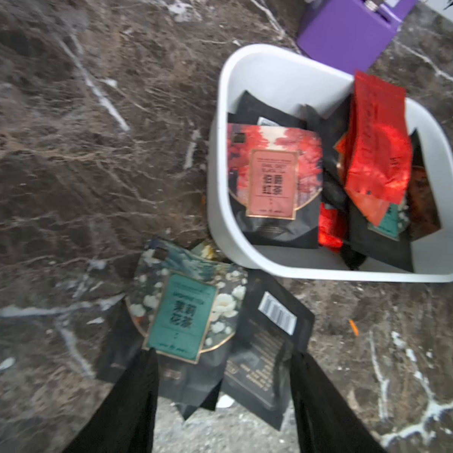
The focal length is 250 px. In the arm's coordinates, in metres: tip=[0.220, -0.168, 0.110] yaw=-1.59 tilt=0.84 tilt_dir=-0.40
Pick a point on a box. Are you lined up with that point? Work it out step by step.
Box: at (267, 70)
Where the gripper would land if it went straight down: (183, 337)
Gap right in the image ≈ 0.052 m
Gap up in the image ≈ 0.193 m
Image right, in the arm's axes = (cos(yaw), sin(yaw)) = (cos(-1.59), sin(-1.59)) = (-0.019, -1.000)
Image up, in the arm's axes = (-sin(yaw), cos(yaw)) = (1.000, -0.019)
Move = gap right · image right + gap up · image up = 0.052 · (-0.019, -1.000) + 0.193 · (1.000, -0.019) = (0.192, -0.056) m
Target = tip + move = (0.220, -0.168) + (0.192, -0.056) = (0.412, -0.224) m
Distance to move = √(0.192² + (-0.056)²) = 0.200 m
Lined up (within 0.02 m)? 0.200 ≥ 0.02, so no
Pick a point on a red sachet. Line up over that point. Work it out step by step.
Red sachet: at (378, 145)
Where the gripper would land if it went straight down: (183, 337)
Gap right in the image ≈ 0.142 m
Gap up in the image ≈ 0.136 m
Image right, in the arm's axes = (cos(yaw), sin(yaw)) = (cos(-1.59), sin(-1.59)) = (-0.019, -1.000)
Image up, in the arm's axes = (-sin(yaw), cos(yaw)) = (1.000, -0.019)
Move = gap right · image right + gap up · image up = 0.142 · (-0.019, -1.000) + 0.136 · (1.000, -0.019) = (0.133, -0.145) m
Target = tip + move = (0.220, -0.168) + (0.133, -0.145) = (0.353, -0.313) m
Distance to move = √(0.133² + (-0.145)²) = 0.197 m
Lined up before moving (within 0.02 m)? 0.197 ≥ 0.02, so no
